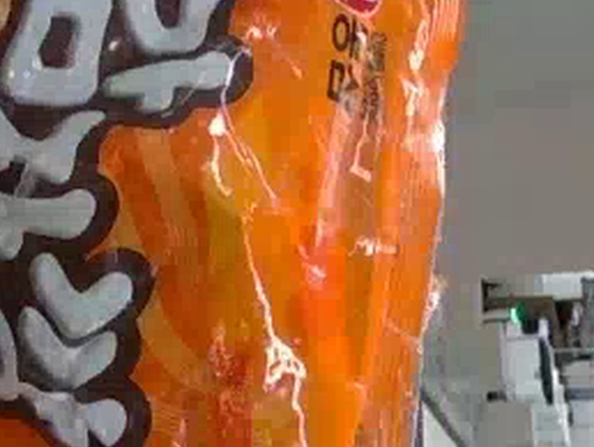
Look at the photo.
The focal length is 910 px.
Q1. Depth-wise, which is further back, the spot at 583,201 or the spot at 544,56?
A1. The spot at 583,201, I'd say.

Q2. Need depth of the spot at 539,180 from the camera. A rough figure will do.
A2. The camera is 176 cm from the spot at 539,180.

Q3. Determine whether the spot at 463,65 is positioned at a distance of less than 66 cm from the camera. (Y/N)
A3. N

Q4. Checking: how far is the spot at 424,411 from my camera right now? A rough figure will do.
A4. Estimated at 604 cm.

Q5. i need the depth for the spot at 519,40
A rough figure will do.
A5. It's roughly 158 cm from the lens.

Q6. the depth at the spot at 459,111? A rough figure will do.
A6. Roughly 159 cm.

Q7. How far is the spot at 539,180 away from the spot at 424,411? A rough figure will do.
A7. ~449 cm

